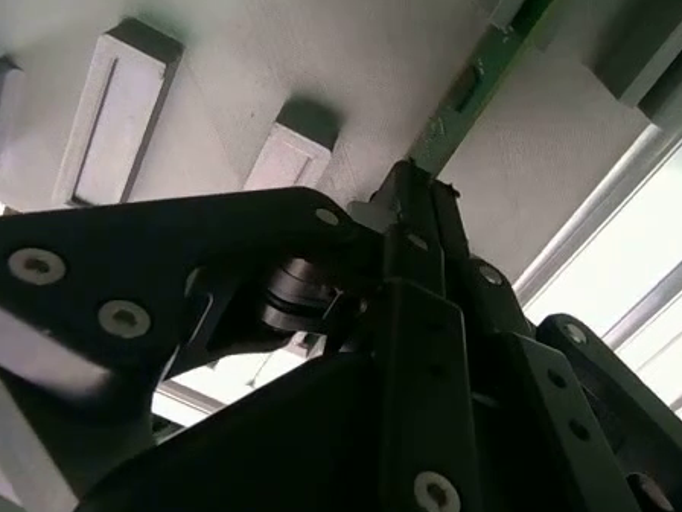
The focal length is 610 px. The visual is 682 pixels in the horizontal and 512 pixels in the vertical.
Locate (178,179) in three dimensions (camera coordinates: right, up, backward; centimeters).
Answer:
(-4.8, 2.3, -18.2)

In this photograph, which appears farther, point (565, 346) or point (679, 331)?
point (679, 331)

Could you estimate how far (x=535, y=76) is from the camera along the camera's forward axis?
0.155 meters

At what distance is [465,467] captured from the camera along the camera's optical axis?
0.234ft

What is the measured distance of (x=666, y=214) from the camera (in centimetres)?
18.1

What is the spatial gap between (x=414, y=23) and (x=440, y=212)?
50 mm

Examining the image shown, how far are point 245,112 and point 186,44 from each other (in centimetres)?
2.3

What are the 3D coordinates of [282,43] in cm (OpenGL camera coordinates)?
(-1.5, 5.6, -15.7)

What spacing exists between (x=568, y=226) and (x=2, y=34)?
0.566 feet

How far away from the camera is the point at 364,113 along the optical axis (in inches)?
6.52

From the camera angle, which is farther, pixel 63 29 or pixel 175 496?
pixel 63 29

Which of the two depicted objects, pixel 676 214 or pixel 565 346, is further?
pixel 676 214

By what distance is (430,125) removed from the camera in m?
0.162

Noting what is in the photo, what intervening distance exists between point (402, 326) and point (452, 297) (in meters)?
0.037

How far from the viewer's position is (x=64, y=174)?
0.568 feet

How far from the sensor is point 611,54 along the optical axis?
146 mm

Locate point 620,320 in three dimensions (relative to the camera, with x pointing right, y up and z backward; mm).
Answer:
(98, -23, -206)

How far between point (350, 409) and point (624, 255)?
0.469 feet

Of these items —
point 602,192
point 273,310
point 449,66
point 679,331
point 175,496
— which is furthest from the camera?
point 679,331

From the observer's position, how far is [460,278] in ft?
0.412

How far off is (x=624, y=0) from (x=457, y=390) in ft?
0.375

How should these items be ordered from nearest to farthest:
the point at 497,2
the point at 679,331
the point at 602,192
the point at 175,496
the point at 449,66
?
the point at 175,496 < the point at 497,2 < the point at 449,66 < the point at 602,192 < the point at 679,331

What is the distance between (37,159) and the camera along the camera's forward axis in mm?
184
